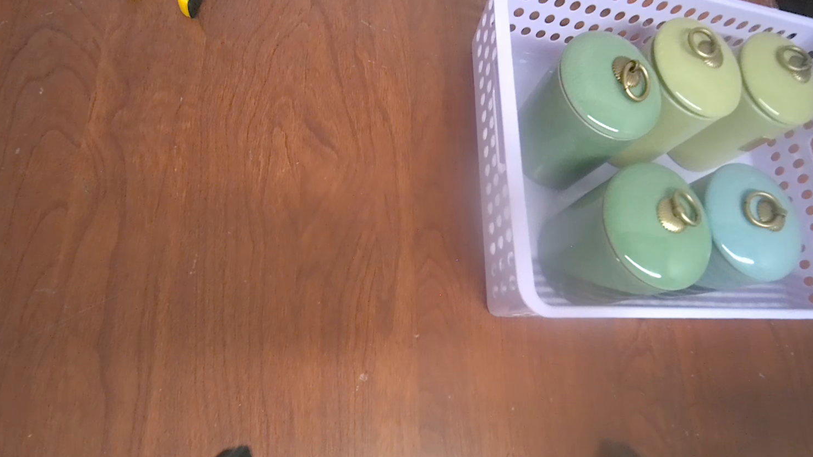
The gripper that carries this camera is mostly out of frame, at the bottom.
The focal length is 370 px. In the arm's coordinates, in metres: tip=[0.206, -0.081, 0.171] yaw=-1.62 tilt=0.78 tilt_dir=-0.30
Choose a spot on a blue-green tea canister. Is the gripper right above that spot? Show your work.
Blue-green tea canister: at (756, 230)
Where the gripper would land: (370, 396)
Error right in the image ≈ 0.239 m
Error up in the image ≈ 0.097 m
Image right, in the arm's axes = (cos(yaw), sin(yaw)) = (cos(-1.62), sin(-1.62)) = (-0.049, -0.999)
Image up, in the arm's axes = (-sin(yaw), cos(yaw)) = (0.999, -0.049)
Move = error right · image right + error up · image up = 0.239 · (-0.049, -0.999) + 0.097 · (0.999, -0.049) = (0.085, -0.244) m
New position = tip + move = (0.206, -0.081) + (0.085, -0.244) = (0.291, -0.325) m
Length of the move = √(0.085² + (-0.244)²) = 0.258 m
Lined up (within 0.02 m)? 0.258 ≥ 0.02, so no
